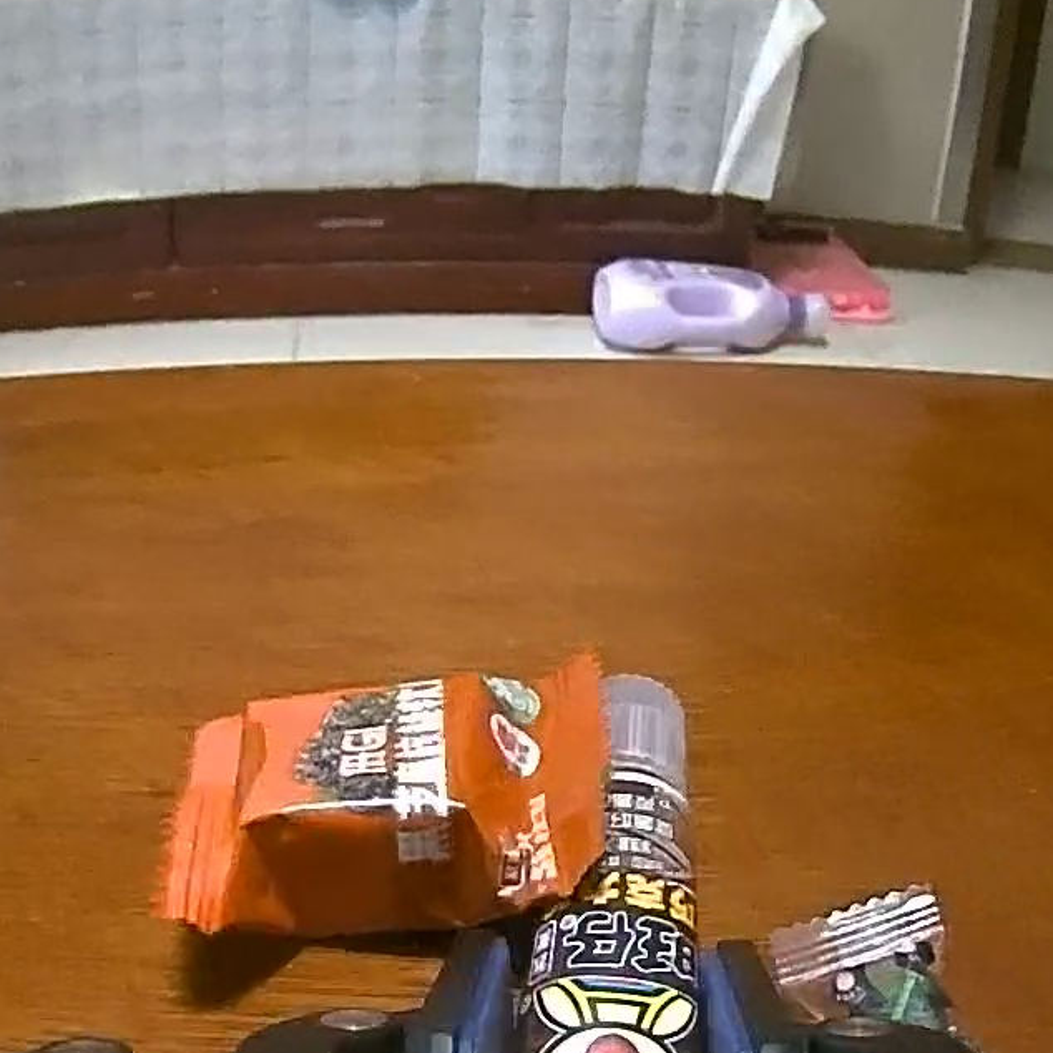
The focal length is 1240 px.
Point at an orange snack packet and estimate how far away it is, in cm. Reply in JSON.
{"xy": [440, 799], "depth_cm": 18.7}
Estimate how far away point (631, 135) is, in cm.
166.8
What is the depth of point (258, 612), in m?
0.272
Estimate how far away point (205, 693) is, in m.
0.246
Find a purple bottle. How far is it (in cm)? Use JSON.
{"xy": [653, 304], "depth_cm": 168.5}
